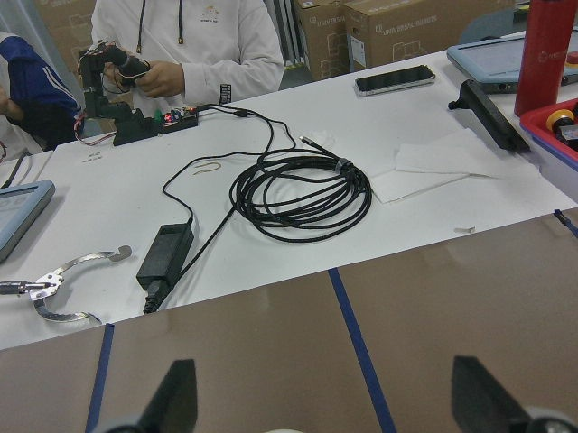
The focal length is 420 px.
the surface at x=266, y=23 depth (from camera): 48.9 in.
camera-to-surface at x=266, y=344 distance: 15.1 in.
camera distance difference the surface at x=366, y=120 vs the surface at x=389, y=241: 10.4 in.
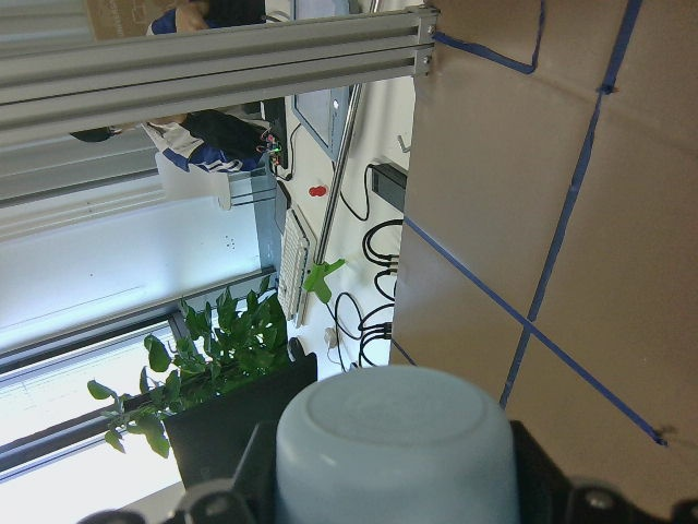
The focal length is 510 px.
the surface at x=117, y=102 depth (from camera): 16.2 in.
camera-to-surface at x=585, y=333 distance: 18.9 in.
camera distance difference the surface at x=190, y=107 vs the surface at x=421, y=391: 12.3 in.
